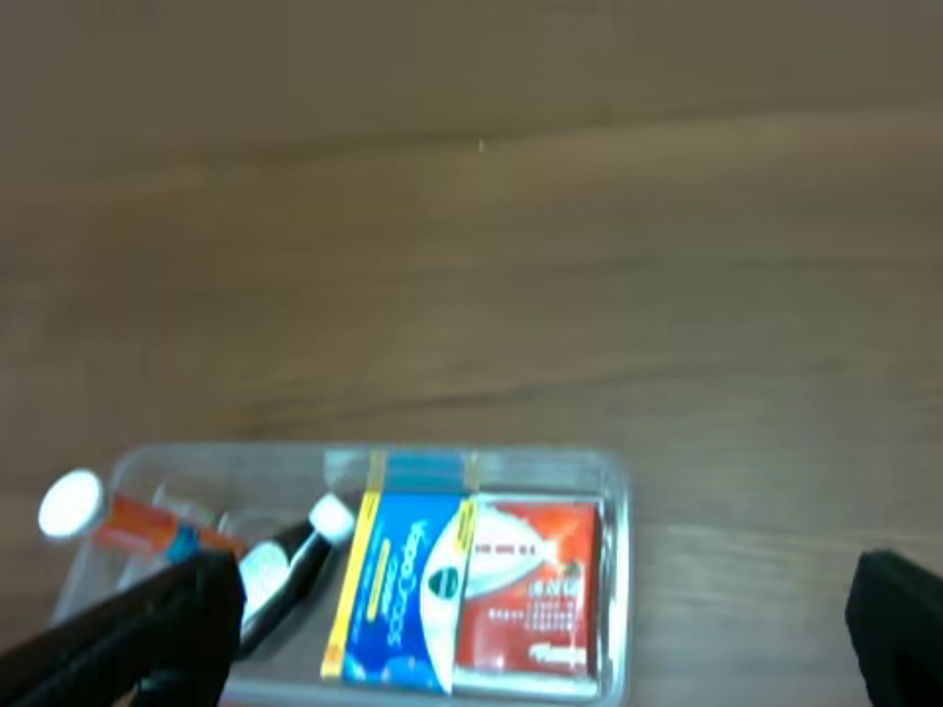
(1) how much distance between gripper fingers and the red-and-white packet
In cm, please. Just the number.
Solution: 25.8
